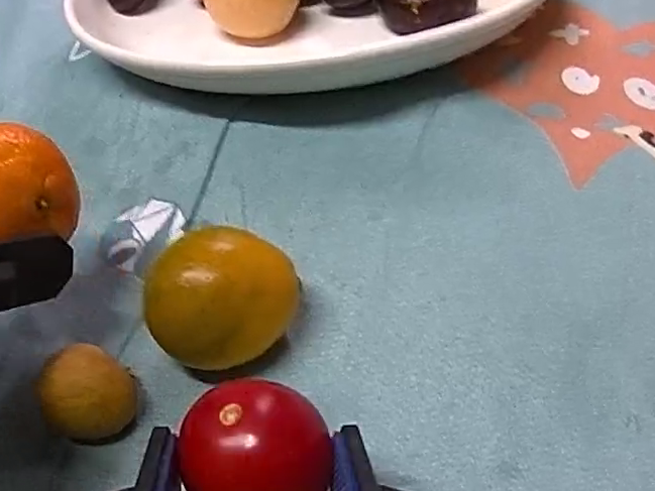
Q1. If this photo were rotated 180 degrees, which side would the yellow-green citrus fruit at pixel (220, 294) be on, left or right?
A1. right

Q2. If the yellow-green citrus fruit at pixel (220, 294) were pushed sideways until it fit snugly against the small tan round fruit at pixel (87, 390), which way would it travel in the photo, left or right?
A2. left

Q3. From the camera's view, is it untrue that the red tomato at pixel (256, 453) is not to the left of the small tan round fruit at pixel (87, 390)?
A3. no

Q4. Suppose a depth sensor's output is colored so far things are bright and near things are dark. Which of the red tomato at pixel (256, 453) or the small tan round fruit at pixel (87, 390) shows up brighter?
A4. the small tan round fruit

